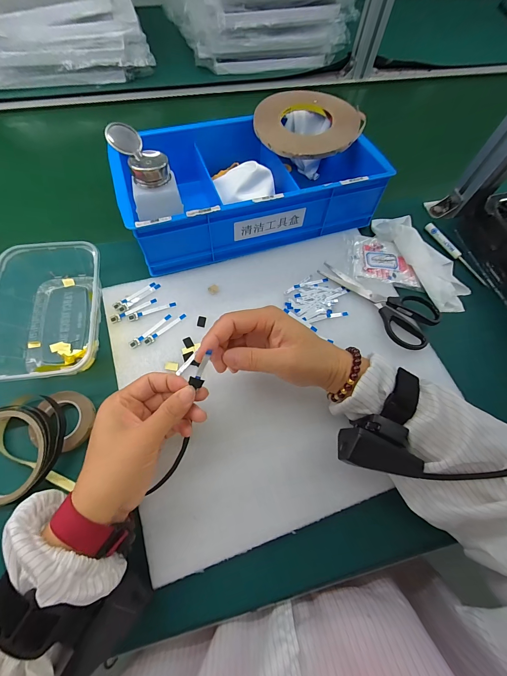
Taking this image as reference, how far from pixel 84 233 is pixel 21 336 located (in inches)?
9.93

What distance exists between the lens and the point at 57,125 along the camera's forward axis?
2.093 ft

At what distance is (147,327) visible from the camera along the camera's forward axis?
36.1 cm

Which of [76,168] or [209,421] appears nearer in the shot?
[209,421]

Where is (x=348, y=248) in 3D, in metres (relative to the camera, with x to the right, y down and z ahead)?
(0.136, -0.128, 0.417)

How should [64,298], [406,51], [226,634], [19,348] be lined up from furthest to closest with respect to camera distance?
1. [406,51]
2. [64,298]
3. [19,348]
4. [226,634]

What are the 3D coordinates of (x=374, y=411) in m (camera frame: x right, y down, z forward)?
(0.112, 0.068, 0.267)

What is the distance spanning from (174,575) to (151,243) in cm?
34.5

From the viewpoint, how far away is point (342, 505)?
0.295m

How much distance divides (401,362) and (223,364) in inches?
9.08

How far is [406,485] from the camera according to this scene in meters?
0.280

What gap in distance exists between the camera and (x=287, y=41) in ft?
2.071

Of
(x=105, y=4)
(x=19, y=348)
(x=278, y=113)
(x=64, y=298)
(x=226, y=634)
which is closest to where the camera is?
(x=226, y=634)

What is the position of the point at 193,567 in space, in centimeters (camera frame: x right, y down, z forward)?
(-5.5, 21.2, 26.8)

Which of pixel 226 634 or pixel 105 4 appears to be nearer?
pixel 226 634

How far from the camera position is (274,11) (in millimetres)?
582

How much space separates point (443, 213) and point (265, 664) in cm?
60.3

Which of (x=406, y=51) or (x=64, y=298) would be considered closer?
(x=64, y=298)

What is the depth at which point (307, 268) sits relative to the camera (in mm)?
409

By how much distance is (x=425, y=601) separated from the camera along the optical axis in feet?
1.015

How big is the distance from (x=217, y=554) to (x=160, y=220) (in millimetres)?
347

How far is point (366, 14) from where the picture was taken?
1.960ft

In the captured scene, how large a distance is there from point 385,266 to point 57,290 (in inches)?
17.67
